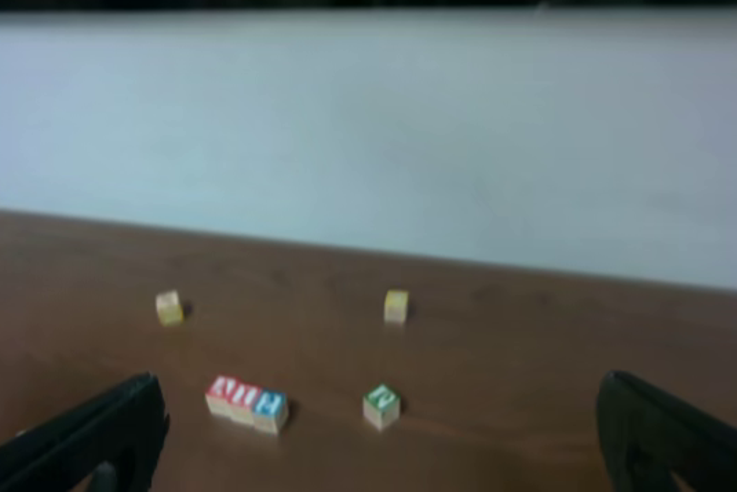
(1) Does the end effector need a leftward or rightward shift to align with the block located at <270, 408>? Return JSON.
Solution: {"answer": "left"}
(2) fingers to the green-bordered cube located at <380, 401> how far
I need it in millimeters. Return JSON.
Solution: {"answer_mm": 418}
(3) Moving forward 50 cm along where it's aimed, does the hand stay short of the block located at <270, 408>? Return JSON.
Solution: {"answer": false}
